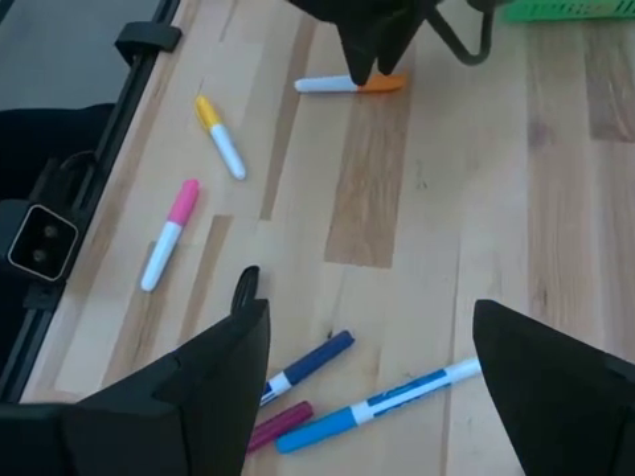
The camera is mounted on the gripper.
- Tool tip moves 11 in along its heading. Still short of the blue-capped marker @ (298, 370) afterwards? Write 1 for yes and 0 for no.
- 0
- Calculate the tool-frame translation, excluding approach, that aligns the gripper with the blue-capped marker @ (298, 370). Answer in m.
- 0.030 m to the left and 0.108 m down
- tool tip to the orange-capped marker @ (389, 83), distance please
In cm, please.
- 27.3 cm
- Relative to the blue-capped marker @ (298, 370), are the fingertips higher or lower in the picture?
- higher
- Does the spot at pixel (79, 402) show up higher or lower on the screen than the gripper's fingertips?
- lower
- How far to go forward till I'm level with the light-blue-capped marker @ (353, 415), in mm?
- 97 mm
